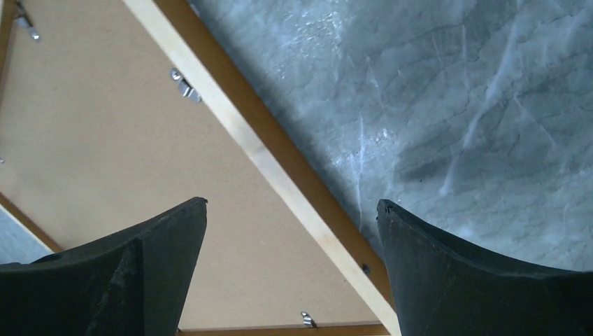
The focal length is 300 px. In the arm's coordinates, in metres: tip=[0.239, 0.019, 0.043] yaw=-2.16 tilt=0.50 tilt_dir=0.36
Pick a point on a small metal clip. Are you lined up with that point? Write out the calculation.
Small metal clip: at (308, 320)
Going straight down, the gripper lands at: (313, 173)
Error right in the picture ≈ -0.001 m
Error up in the picture ≈ -0.146 m
Picture right, in the arm's axes = (cos(yaw), sin(yaw)) = (cos(-2.16), sin(-2.16)) = (-0.556, -0.831)
Picture up, in the arm's axes = (-sin(yaw), cos(yaw)) = (0.831, -0.556)
Move = error right × picture right + error up × picture up = -0.001 × (-0.556, -0.831) + (-0.146) × (0.831, -0.556) = (-0.121, 0.082) m
Target = tip + move = (0.239, 0.019) + (-0.121, 0.082) = (0.118, 0.101) m
Length of the move = √((-0.121)² + 0.082²) = 0.146 m
Lined up (within 0.02 m)? 0.146 ≥ 0.02, so no
